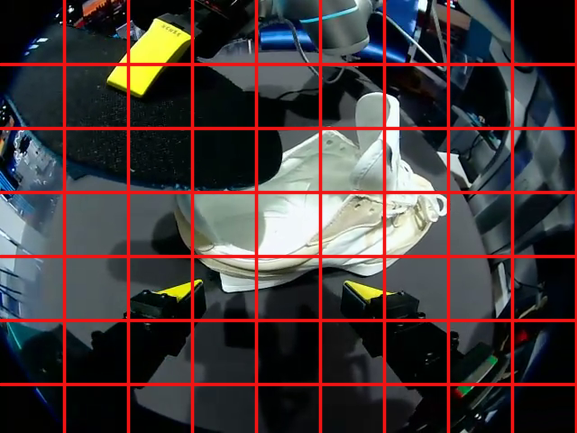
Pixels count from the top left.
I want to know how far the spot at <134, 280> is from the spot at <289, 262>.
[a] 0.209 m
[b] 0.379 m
a
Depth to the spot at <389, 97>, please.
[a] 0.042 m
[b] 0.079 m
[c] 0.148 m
b
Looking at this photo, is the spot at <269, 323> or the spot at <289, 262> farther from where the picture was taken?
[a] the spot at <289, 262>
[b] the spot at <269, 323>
b
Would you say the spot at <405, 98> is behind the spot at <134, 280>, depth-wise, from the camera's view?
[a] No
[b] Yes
b
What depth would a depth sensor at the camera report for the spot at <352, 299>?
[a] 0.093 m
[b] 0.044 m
a
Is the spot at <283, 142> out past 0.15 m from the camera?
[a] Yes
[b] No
a
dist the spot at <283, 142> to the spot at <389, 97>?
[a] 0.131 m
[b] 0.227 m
b
